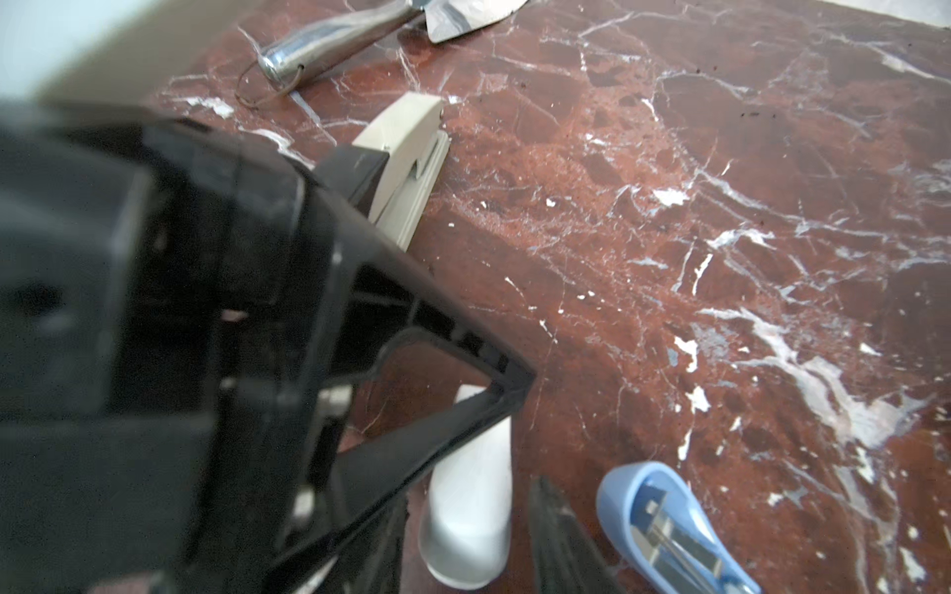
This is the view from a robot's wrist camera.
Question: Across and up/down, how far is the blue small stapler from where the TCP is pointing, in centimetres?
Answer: 5.8 cm right; 1.3 cm down.

